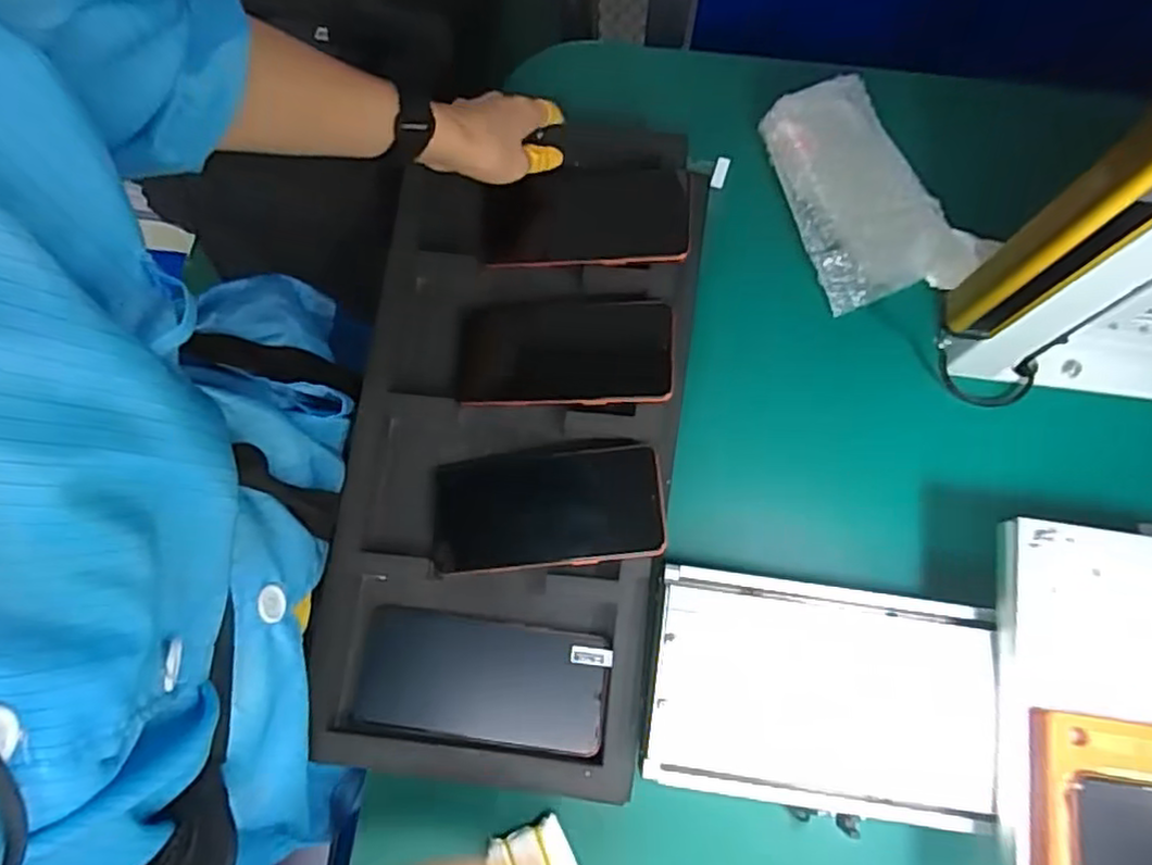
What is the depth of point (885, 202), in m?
0.580
